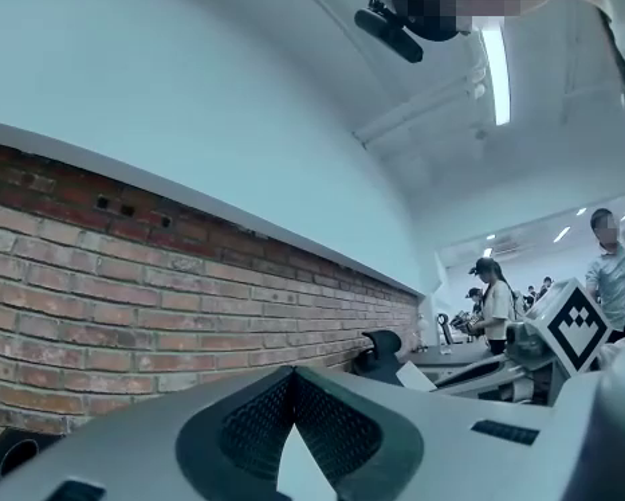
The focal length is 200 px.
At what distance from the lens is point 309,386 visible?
0.086 m

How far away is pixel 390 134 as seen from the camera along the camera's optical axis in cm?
197.5

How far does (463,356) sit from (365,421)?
211.5 cm

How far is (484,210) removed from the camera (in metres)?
2.652

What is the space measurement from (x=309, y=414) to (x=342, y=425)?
0.024m

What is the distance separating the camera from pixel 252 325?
0.697 m

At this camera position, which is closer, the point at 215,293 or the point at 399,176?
the point at 215,293

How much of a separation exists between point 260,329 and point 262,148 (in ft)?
2.436

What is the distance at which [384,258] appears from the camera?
1.595m

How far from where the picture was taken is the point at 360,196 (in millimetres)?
1531

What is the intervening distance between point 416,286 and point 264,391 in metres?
2.680

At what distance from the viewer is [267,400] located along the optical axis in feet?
0.256

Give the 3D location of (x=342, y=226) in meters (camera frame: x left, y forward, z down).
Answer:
(-0.174, 1.166, -0.140)

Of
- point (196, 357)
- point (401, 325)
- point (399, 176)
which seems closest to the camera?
point (196, 357)

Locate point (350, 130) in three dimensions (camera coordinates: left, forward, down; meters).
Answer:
(-0.396, 1.927, -1.223)

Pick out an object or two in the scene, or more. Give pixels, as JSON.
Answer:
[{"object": "brick wall", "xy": [73, 273]}]

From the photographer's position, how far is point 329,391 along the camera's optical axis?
0.077m

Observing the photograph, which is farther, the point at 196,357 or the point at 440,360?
the point at 440,360
